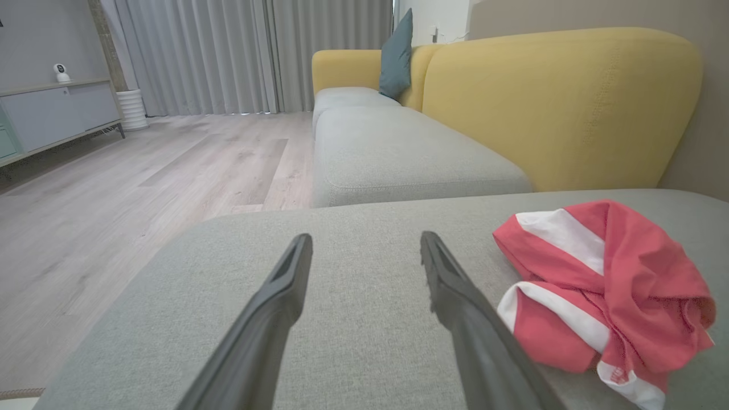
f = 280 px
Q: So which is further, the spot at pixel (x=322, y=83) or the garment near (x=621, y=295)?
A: I'd go with the spot at pixel (x=322, y=83).
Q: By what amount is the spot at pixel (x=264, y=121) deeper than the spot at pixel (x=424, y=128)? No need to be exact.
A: The spot at pixel (x=264, y=121) is farther by 2.0 meters.
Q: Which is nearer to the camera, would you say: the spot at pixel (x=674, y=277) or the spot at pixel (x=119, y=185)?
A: The spot at pixel (x=674, y=277), I think.
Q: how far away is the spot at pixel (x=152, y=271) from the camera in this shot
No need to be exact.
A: That's 0.4 meters.
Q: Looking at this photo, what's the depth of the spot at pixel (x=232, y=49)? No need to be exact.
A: 3.1 meters from the camera.
